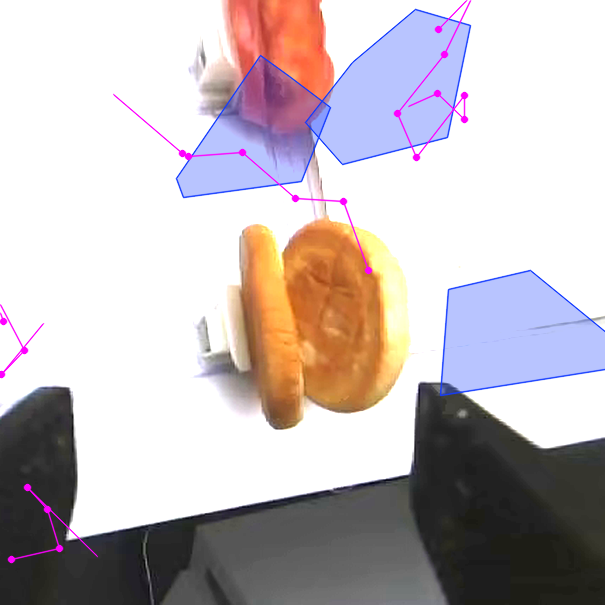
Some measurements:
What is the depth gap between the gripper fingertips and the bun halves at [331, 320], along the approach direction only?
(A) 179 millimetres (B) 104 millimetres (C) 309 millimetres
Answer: (A)
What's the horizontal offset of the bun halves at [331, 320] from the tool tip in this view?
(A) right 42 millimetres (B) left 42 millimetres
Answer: (A)
